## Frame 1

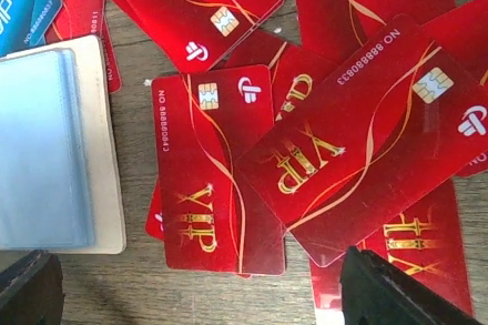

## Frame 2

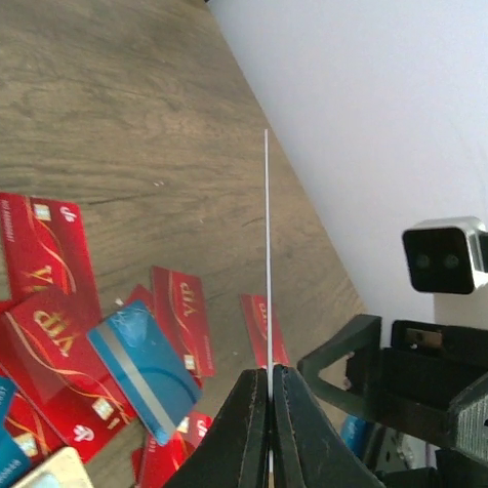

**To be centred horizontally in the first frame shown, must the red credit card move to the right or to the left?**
left

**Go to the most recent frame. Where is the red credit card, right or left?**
left

